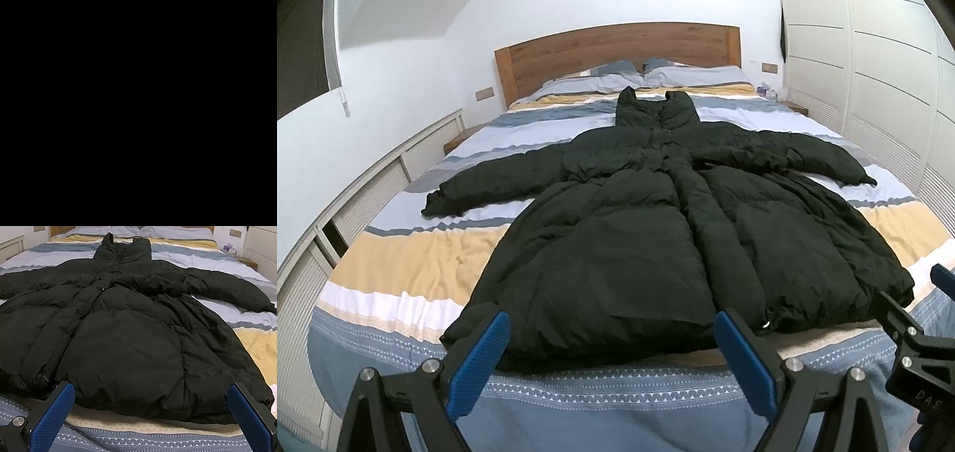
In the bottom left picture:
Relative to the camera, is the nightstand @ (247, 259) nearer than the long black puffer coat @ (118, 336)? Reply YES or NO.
NO.
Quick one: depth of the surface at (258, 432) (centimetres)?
6 cm.
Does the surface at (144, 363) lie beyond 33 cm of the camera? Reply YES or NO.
NO.
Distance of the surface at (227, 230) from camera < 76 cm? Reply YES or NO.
NO.
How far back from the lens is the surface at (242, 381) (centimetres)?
24 cm.
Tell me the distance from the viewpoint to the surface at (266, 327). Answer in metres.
0.42 m.
